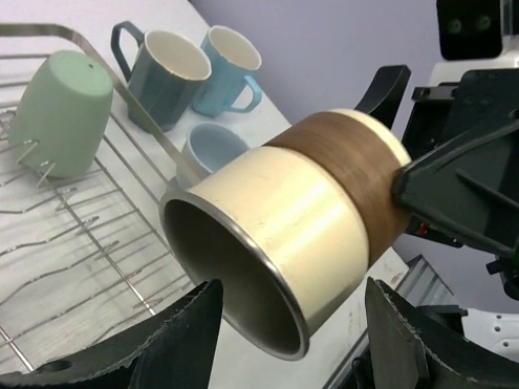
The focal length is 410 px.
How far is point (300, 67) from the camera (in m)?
0.779
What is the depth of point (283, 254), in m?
0.127
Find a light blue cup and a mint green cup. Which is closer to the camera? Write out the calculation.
Light blue cup: pixel (235, 58), depth ≈ 59.6 cm
Mint green cup: pixel (58, 126), depth ≈ 36.0 cm
Comparison: 36.0 < 59.6
Closer to the camera: mint green cup
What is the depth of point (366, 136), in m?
0.159
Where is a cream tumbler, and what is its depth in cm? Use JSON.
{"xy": [290, 223], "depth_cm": 13.1}
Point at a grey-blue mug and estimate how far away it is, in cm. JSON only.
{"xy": [170, 70], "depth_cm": 46.4}
